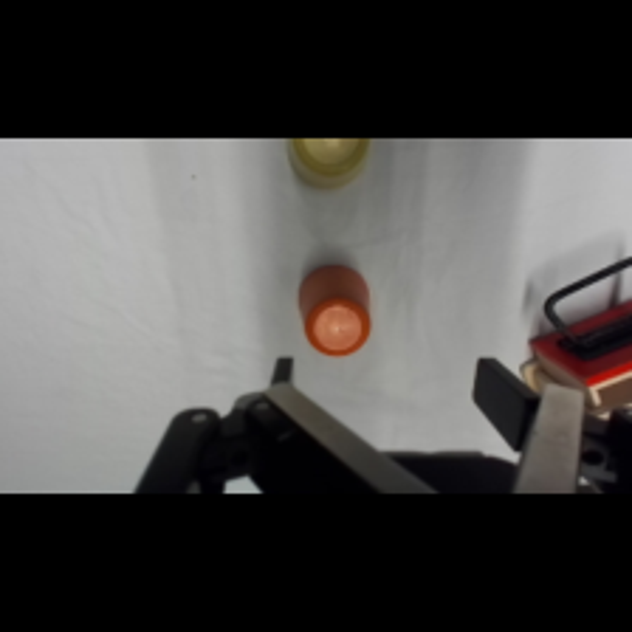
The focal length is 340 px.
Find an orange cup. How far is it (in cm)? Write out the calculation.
Pixel: (334, 300)
Opposite edges: (303, 313), (368, 308)
Apparent size = sqrt((368 - 303)^2 + (313 - 308)^2) = 65 px
True size: about 5.8 cm
Distance = focal length * true size / apparent size = 340 * 5.8 / 65 = 30.3 cm
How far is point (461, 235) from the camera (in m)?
0.350
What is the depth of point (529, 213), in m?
0.342
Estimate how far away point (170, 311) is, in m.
0.378
